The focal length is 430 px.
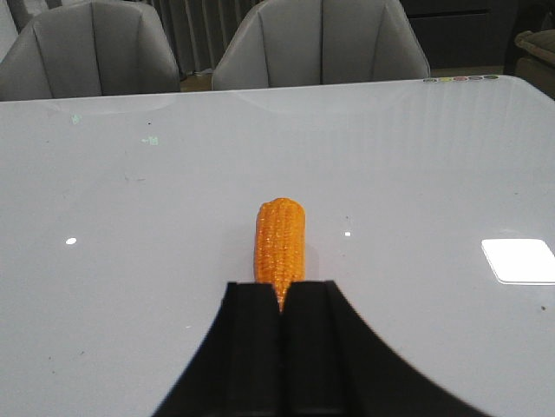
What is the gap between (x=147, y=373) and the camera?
11.85 inches

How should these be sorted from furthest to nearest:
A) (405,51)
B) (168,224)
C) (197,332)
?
1. (405,51)
2. (168,224)
3. (197,332)

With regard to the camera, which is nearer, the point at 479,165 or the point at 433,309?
the point at 433,309

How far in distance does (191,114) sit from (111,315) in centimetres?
51.4

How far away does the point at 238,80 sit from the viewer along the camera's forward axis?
3.300ft

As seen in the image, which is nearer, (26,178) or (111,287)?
(111,287)

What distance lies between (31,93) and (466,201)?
1.130 meters

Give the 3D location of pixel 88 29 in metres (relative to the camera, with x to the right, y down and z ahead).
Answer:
(-0.510, -0.462, 1.184)

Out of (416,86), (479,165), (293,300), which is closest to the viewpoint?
(293,300)

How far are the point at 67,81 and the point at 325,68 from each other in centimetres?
71.5

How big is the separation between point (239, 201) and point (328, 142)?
19.9cm

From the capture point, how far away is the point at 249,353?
8.3 centimetres

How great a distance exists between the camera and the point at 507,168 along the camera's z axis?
1.704ft

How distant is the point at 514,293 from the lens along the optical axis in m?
0.343

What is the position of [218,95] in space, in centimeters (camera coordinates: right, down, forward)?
(-11.7, -21.4, 88.8)

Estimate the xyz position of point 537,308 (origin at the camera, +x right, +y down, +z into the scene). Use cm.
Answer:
(19.9, 8.4, 32.7)

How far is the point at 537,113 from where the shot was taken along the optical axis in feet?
2.181

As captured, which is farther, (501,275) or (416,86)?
(416,86)

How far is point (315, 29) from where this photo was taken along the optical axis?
1.033 metres

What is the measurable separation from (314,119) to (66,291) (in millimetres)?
476

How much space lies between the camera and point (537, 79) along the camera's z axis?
140.8 centimetres

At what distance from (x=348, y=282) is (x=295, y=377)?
295mm

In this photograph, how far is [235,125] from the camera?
73.3 centimetres
